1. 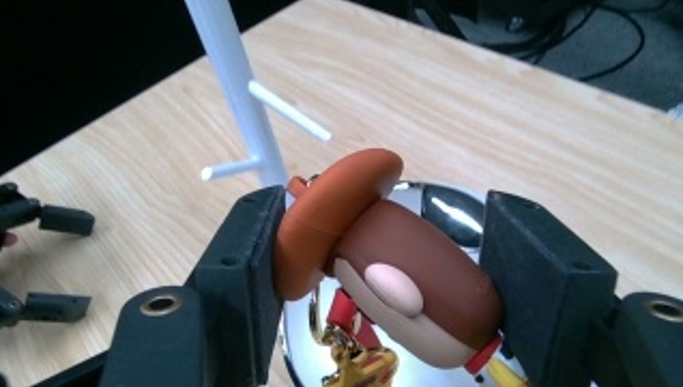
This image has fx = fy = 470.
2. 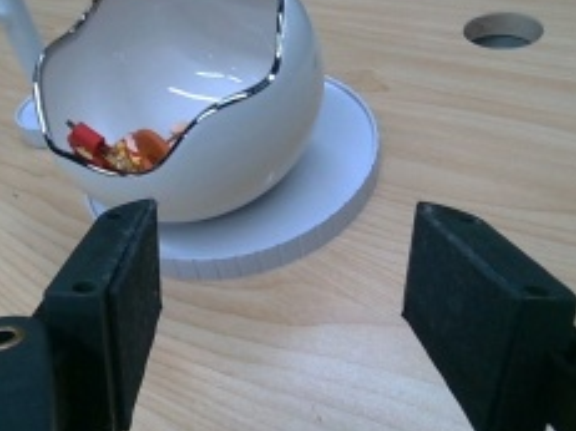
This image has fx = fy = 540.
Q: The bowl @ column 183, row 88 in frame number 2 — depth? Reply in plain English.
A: The distance from the camera to the bowl @ column 183, row 88 in frame number 2 is 29.6 centimeters.
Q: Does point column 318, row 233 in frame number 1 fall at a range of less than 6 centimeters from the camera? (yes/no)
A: no
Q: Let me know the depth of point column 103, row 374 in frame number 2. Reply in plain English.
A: Looking through the camera, point column 103, row 374 in frame number 2 is about 7.5 centimeters away.
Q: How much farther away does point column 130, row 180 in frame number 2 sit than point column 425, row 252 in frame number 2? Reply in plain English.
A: The depth gap between point column 425, row 252 in frame number 2 and the farther point column 130, row 180 in frame number 2 is 11.1 centimeters.
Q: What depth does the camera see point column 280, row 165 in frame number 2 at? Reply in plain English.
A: Relative to the camera, point column 280, row 165 in frame number 2 sits at a depth of 23.7 centimeters.
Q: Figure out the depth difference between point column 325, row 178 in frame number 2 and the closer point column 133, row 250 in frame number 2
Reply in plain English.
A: Depth-wise, point column 325, row 178 in frame number 2 exceeds point column 133, row 250 in frame number 2 by 19.2 centimeters.
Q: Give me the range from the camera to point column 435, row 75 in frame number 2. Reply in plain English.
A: In camera coordinates, point column 435, row 75 in frame number 2 has a depth of 35.4 centimeters.
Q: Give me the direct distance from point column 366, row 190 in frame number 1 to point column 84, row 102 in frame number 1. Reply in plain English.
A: Straight-line distance, point column 366, row 190 in frame number 1 to point column 84, row 102 in frame number 1: 88.4 centimeters.
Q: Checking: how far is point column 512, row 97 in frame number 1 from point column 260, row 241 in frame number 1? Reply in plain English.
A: In the real scene, point column 512, row 97 in frame number 1 and point column 260, row 241 in frame number 1 are separated by 38.7 centimeters, point to point.
